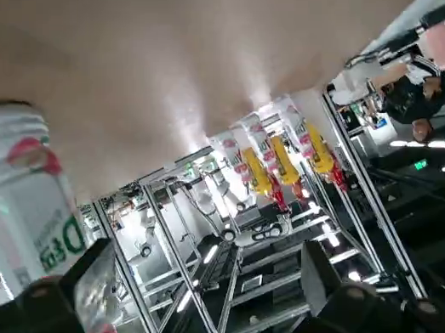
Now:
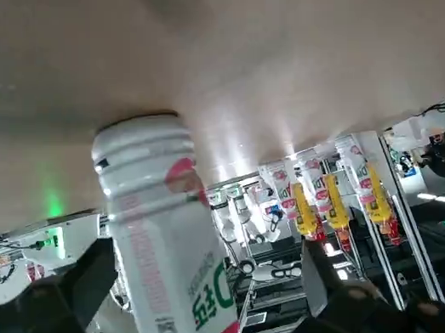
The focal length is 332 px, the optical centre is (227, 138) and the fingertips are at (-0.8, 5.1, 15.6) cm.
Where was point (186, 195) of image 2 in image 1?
[29, 168]
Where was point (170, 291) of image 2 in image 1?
[21, 247]
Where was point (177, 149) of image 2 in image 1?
[18, 131]
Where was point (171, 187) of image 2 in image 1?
[13, 164]
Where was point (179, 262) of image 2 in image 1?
[25, 223]
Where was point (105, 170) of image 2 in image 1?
out of view
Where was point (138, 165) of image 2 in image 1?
out of view
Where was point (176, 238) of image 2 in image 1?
[19, 204]
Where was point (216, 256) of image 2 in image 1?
[65, 213]
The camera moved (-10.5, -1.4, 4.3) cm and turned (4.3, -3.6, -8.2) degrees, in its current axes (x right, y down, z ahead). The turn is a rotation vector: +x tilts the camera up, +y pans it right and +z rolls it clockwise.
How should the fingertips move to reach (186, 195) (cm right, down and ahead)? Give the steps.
In image 1: (29, 168)
Lens distortion: small
Corrected for the turn = (29, 168) rotated by (-4.3, 3.6, 8.2) degrees = (51, 165)
Shift in x = 51 - 186 = -135 px
Pixels from centre = 51 - 227 = -176 px
Depth = (focal length * move right - pixels from centre * move ahead) / shift = (332 * (-10.5) - (-176) * 4.3) / (-135) = (-3486 - (-756.8)) / (-135) = -2729.2 / (-135) = 20.2 cm
Right of the camera = (x - centre x) * depth / focal length = (186 - 227) * 20.2 / 332 = -2.5 cm
Down from the camera = (y - centre y) * depth / focal length = (195 - 138) * 20.2 / 332 = 3.5 cm
Offset = (right, down, depth) - fingertips = (-2.5, 3.5, 20.2) - (-0.8, 5.1, 15.6) = (-1.7, -1.6, 4.6) cm
Between the fingers? no
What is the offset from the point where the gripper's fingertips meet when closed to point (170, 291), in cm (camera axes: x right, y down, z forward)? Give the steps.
In image 1: (21, 247)
Lens distortion: small
Corrected for the turn = (21, 247) rotated by (-4.3, 3.6, 8.2) degrees = (30, 242)
Shift in x = 30 - 170 = -140 px
Pixels from centre = 30 - 227 = -197 px
Depth = (focal length * move right - pixels from centre * move ahead) / shift = (332 * (-10.5) - (-197) * 4.3) / (-140) = (-3486 - (-847.1)) / (-140) = -2638.9 / (-140) = 18.8 cm
Right of the camera: about -3.3 cm
Down from the camera: about 8.9 cm
Offset = (right, down, depth) - fingertips = (-3.3, 8.9, 18.8) - (-0.8, 5.1, 15.6) = (-2.5, 3.8, 3.2) cm
Between the fingers? no
